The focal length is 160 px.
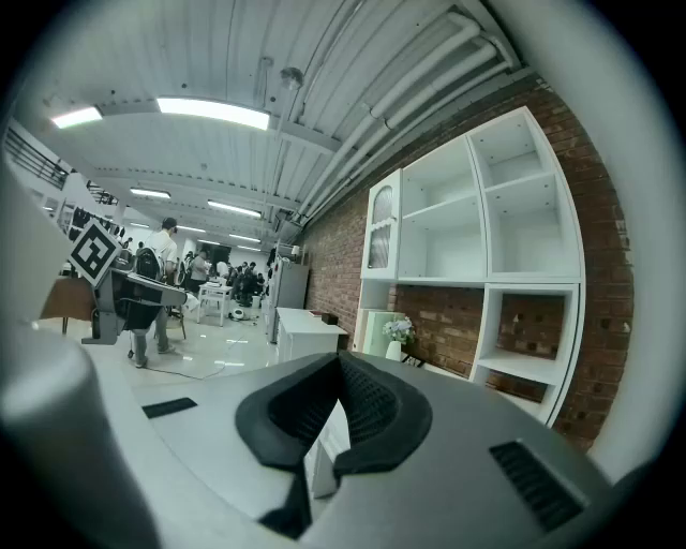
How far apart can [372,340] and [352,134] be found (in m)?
1.661

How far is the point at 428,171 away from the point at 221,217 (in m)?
5.183

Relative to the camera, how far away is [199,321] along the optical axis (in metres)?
2.724

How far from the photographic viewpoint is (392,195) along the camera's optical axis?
33.75 inches

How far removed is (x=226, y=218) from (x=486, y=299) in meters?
5.475

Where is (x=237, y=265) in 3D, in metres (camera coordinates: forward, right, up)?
(4.535, -3.177, 0.167)

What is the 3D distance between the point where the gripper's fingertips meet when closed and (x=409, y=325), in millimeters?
756

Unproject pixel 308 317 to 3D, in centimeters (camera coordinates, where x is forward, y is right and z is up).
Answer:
(200.1, -40.8, -60.1)

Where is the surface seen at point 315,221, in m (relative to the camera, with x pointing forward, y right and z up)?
(3.393, -0.529, 1.065)

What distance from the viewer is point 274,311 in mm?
2695

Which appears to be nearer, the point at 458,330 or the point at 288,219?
the point at 458,330

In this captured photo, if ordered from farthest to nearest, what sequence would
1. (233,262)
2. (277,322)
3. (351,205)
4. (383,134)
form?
(233,262)
(277,322)
(351,205)
(383,134)

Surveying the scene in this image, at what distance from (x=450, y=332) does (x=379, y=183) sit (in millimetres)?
1000

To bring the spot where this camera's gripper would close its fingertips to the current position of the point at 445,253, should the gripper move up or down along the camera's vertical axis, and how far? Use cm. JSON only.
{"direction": "up", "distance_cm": 14.6}

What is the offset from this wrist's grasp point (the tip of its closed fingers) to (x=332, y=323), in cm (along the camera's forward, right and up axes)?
(171.4, -7.9, -55.4)

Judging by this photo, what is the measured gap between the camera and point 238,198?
3.006m

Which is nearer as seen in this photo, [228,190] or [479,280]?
[479,280]

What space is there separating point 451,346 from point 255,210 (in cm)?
398.0

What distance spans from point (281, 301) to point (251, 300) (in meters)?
2.672

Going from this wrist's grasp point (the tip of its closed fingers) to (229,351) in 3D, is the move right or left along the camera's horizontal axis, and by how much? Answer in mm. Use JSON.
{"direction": "left", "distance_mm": 1649}

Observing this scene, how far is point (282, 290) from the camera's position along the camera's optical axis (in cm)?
274.4

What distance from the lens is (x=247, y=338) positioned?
261.0 centimetres

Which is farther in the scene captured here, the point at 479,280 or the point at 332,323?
the point at 332,323

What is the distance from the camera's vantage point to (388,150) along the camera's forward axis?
4.643 feet

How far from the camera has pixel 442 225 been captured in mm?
765

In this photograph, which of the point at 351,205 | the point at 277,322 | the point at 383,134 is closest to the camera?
the point at 383,134

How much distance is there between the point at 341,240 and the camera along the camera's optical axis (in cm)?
212.0
